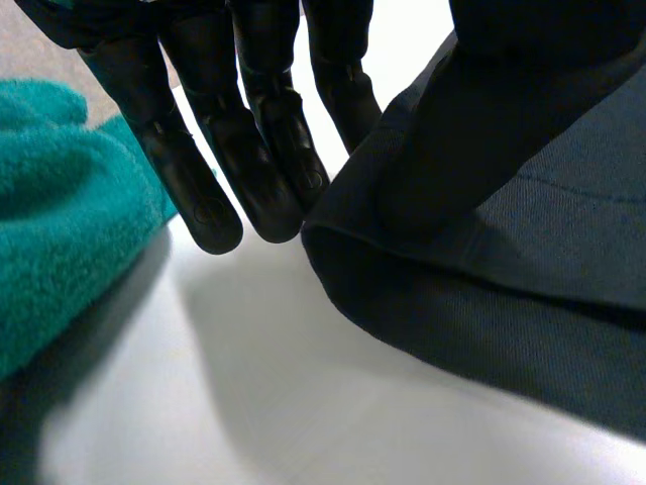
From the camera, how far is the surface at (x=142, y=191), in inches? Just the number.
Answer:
6.9
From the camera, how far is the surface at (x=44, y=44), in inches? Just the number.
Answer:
17.8
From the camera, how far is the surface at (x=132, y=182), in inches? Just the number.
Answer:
6.9
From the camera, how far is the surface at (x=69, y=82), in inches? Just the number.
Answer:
18.7
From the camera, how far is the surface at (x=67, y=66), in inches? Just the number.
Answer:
18.5
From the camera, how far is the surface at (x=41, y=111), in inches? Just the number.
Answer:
7.9
